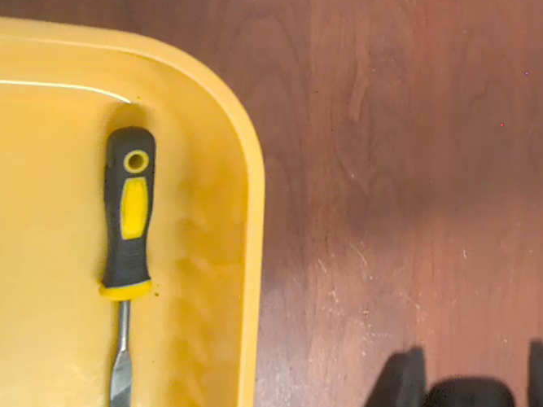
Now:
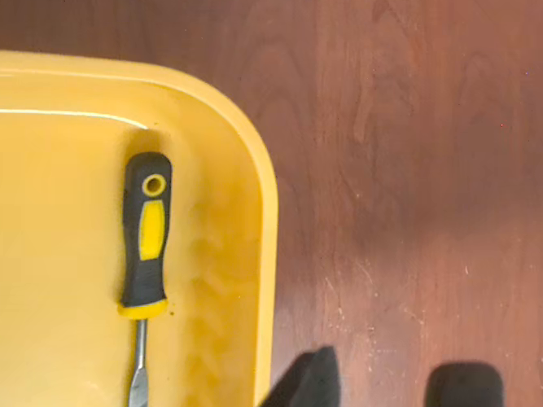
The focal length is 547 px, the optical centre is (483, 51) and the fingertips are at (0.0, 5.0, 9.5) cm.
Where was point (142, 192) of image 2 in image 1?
[123, 168]
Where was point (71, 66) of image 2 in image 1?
[47, 33]
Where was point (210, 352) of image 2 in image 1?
[197, 336]
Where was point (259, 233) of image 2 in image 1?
[245, 214]
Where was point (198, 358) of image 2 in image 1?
[184, 341]
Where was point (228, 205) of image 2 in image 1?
[215, 184]
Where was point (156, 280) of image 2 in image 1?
[139, 260]
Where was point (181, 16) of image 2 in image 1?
out of view
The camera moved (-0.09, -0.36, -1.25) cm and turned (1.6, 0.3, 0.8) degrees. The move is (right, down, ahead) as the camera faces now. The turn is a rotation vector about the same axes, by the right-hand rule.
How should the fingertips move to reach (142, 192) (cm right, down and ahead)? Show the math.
In image 1: (123, 168)
Lens distortion: small
With the camera's turn undone = (123, 168) rotated by (-1.6, -0.3, -0.8) degrees = (118, 190)
Shift in x = 118 - 142 = -24 px
Pixels from centre = 118 - 483 = -365 px
Depth = (focal length * move right - pixels from centre * move ahead) / shift = (547 * (-0.09) - (-365) * (-1.25)) / (-24) = (-49.23 - 456.25) / (-24) = -505.48 / (-24) = 21.1 cm
Right of the camera ~ -13.2 cm
Down from the camera ~ 5.0 cm
Offset = (right, down, depth) - fingertips = (-13.2, 5.0, 21.1) - (0.0, 5.0, 9.5) = (-13.2, 0.0, 11.6) cm
Is that point where the fingertips would close? no
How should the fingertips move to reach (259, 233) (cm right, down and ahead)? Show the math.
In image 1: (245, 214)
Lens distortion: small
With the camera's turn undone = (245, 214) rotated by (-1.6, -0.3, -0.8) degrees = (242, 235)
Shift in x = 242 - 259 = -17 px
Pixels from centre = 242 - 483 = -241 px
Depth = (focal length * move right - pixels from centre * move ahead) / shift = (547 * (-0.09) - (-241) * (-1.25)) / (-17) = (-49.23 - 301.25) / (-17) = -350.48 / (-17) = 20.6 cm
Right of the camera ~ -8.5 cm
Down from the camera ~ 6.4 cm
Offset = (right, down, depth) - fingertips = (-8.5, 6.4, 20.6) - (0.0, 5.0, 9.5) = (-8.5, 1.4, 11.1) cm
Is that point where the fingertips would close? no
